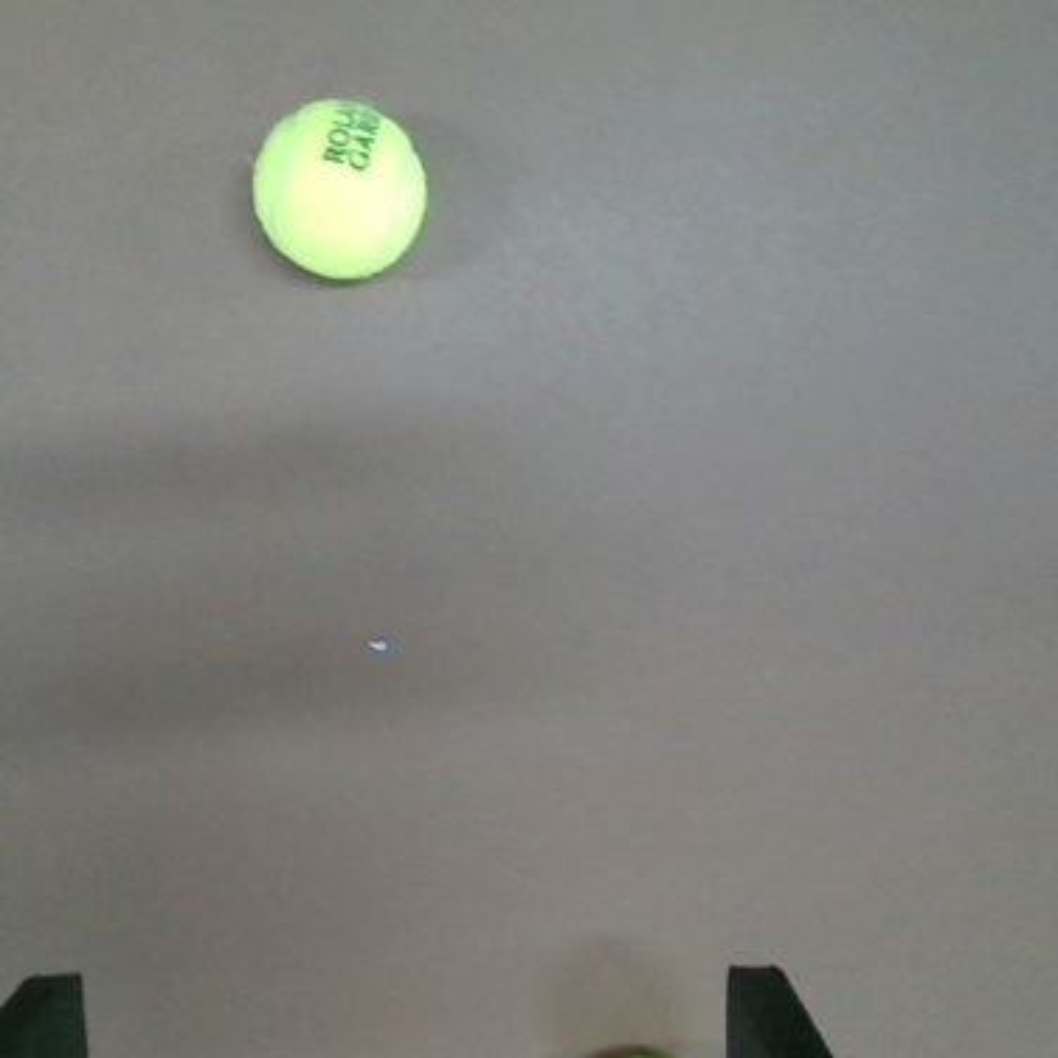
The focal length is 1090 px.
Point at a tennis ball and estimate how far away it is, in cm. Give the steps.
Pixel: (339, 170)
Edges: (277, 125), (404, 252)
Size in pixels = √((404 - 277)² + (252 - 125)²) = 180 px
True size ≈ 6.7 cm
Distance = focal length · true size / size in pixels = 1090 · 6.7 / 180 = 40.6 cm
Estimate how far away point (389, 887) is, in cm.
53.6
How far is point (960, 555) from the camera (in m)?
0.515
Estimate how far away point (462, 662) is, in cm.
51.4
